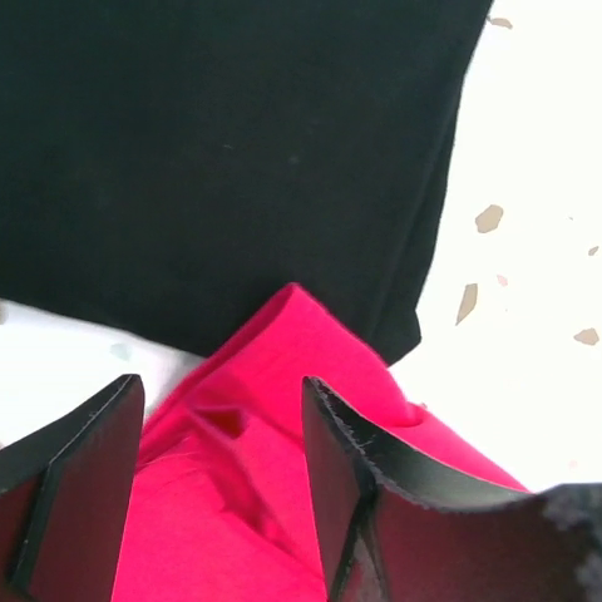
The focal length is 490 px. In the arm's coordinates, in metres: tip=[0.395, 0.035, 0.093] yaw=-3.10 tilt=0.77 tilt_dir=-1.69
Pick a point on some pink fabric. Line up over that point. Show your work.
Pink fabric: pixel (221, 526)
Going straight down, the gripper lands at: (202, 348)
Error right in the image ~ 0.009 m
Error up in the image ~ -0.088 m
Image right, in the arm's axes = (cos(yaw), sin(yaw)) = (cos(-3.10), sin(-3.10)) = (-0.999, -0.042)
Image up, in the arm's axes = (-sin(yaw), cos(yaw)) = (0.042, -0.999)
Move = error right * image right + error up * image up = 0.009 * (-0.999, -0.042) + (-0.088) * (0.042, -0.999) = (-0.013, 0.088) m
Goal = tip + move = (0.395, 0.035) + (-0.013, 0.088) = (0.382, 0.123) m
Distance to move = sqrt((-0.013)**2 + 0.088**2) = 0.089 m
Already lined up (within 0.02 m)? 0.089 >= 0.02, so no
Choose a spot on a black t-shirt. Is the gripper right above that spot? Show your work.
Black t-shirt: pixel (137, 166)
Going straight down, the gripper lands at: (202, 348)
Error right in the image ~ -0.027 m
Error up in the image ~ 0.077 m
Image right, in the arm's axes = (cos(yaw), sin(yaw)) = (cos(-3.10), sin(-3.10)) = (-0.999, -0.042)
Image up, in the arm's axes = (-sin(yaw), cos(yaw)) = (0.042, -0.999)
Move = error right * image right + error up * image up = -0.027 * (-0.999, -0.042) + 0.077 * (0.042, -0.999) = (0.030, -0.076) m
Goal = tip + move = (0.395, 0.035) + (0.030, -0.076) = (0.425, -0.041) m
Distance to move = sqrt(0.030**2 + (-0.076)**2) = 0.082 m
Lined up (within 0.02 m)? 0.082 >= 0.02, so no
